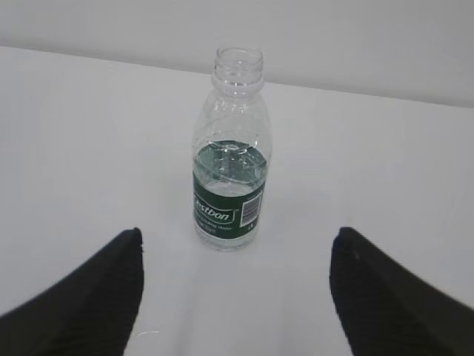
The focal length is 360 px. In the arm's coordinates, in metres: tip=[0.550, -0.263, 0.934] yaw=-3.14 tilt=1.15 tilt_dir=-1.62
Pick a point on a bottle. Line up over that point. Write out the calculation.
Bottle: at (229, 207)
Spot straight below the gripper: below the image
Offset right in the image ≈ 0.010 m
Offset up in the image ≈ 0.092 m
Image right, in the arm's axes = (cos(yaw), sin(yaw)) = (cos(-3.14), sin(-3.14)) = (-1.000, -0.002)
Image up, in the arm's axes = (-sin(yaw), cos(yaw)) = (0.002, -1.000)
Move = offset right × image right + offset up × image up = 0.010 × (-1.000, -0.002) + 0.092 × (0.002, -1.000) = (-0.010, -0.092) m
Target = tip + move = (0.550, -0.263) + (-0.010, -0.092) = (0.540, -0.355) m
Length of the move = √((-0.010)² + (-0.092)²) = 0.093 m
Lined up before moving (within 0.02 m)? 0.093 ≥ 0.02, so no
